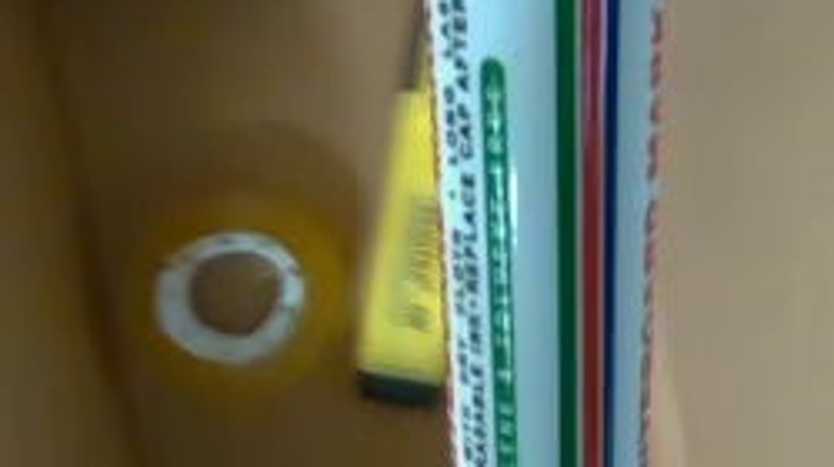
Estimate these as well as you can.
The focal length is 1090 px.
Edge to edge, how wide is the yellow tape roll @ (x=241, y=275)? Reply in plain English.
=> A grasp on the yellow tape roll @ (x=241, y=275) requires a jaw opening of about 5.6 cm.
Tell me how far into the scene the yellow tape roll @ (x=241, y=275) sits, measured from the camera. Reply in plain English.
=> The camera sees the yellow tape roll @ (x=241, y=275) at a depth of 29.2 cm.
